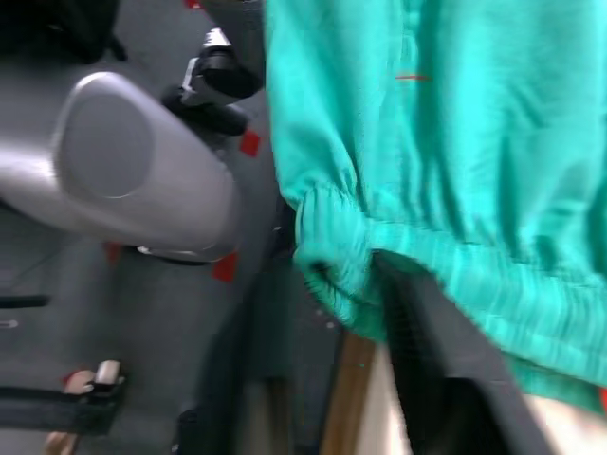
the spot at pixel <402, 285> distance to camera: 0.08 metres
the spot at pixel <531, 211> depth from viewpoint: 0.11 metres
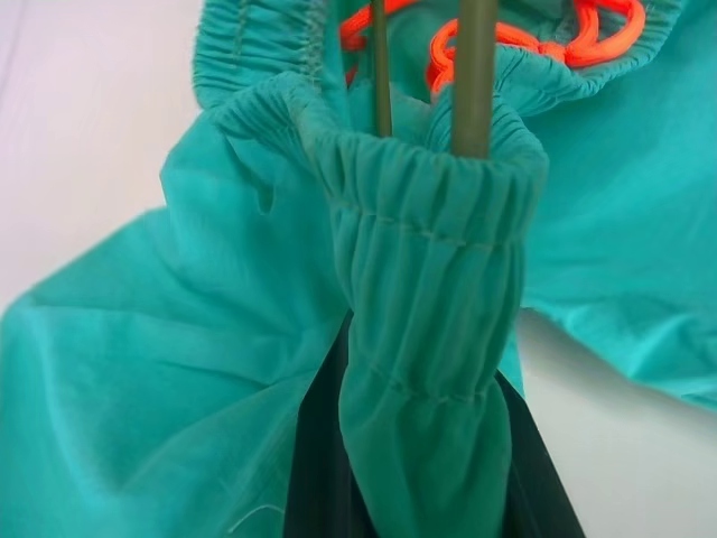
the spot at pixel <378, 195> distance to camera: 0.06 metres
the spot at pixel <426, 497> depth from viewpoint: 0.06 metres
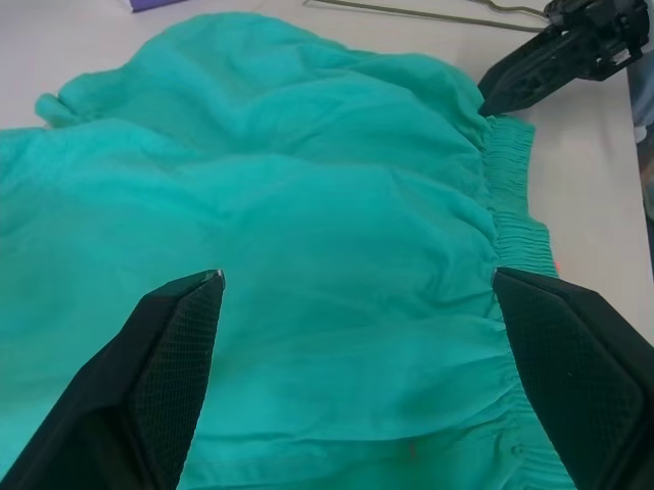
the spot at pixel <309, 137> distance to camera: 0.27 metres
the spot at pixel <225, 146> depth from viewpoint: 0.27 metres
